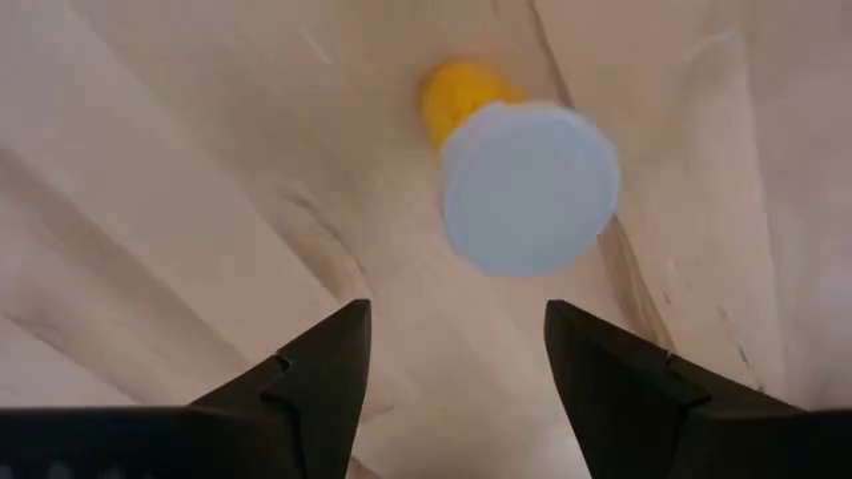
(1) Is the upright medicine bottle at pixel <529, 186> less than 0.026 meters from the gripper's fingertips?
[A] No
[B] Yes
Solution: [A]
